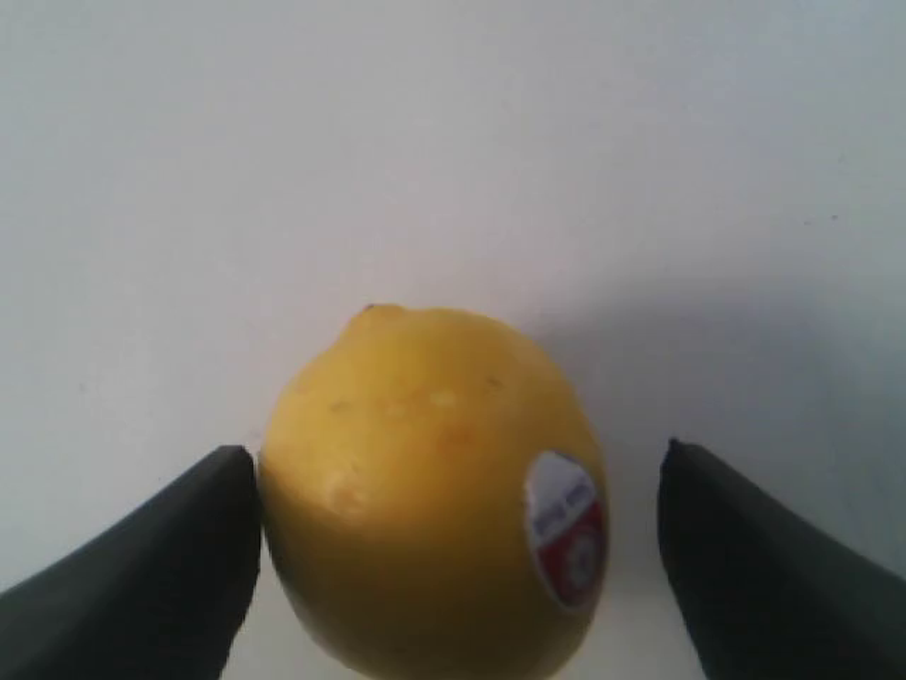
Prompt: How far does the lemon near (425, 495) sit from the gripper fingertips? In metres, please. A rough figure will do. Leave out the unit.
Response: 0.03

